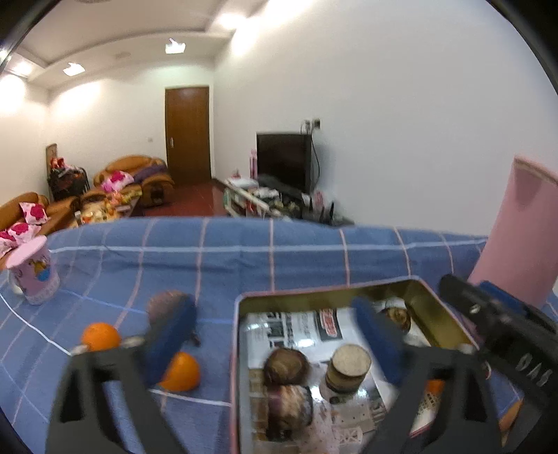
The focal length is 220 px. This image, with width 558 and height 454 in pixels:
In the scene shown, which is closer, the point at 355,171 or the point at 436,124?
the point at 436,124

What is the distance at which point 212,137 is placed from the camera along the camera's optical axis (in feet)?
12.63

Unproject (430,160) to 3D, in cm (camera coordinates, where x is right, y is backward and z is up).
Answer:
(75.6, -77.1, 37.7)

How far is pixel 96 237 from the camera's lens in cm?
27.0

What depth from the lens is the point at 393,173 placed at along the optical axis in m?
0.99

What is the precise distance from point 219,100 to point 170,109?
3.268ft

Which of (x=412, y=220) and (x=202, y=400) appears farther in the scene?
(x=412, y=220)

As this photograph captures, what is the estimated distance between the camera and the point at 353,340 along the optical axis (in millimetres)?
185

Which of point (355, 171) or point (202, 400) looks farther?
point (355, 171)

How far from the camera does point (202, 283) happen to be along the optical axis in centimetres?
24.2

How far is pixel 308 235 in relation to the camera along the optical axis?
0.26 m

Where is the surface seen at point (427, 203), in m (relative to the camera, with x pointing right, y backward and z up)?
(0.763, -0.844, 0.174)

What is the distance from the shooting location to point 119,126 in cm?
280.0

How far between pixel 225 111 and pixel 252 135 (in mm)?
1248

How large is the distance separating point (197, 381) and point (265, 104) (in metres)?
2.39

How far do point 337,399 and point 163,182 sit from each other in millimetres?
3292

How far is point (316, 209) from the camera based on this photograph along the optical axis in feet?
4.49

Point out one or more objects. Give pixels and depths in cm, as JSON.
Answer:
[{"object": "metal tin", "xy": [436, 314], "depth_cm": 16.4}, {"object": "checked cloth", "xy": [244, 251], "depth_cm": 25.5}]
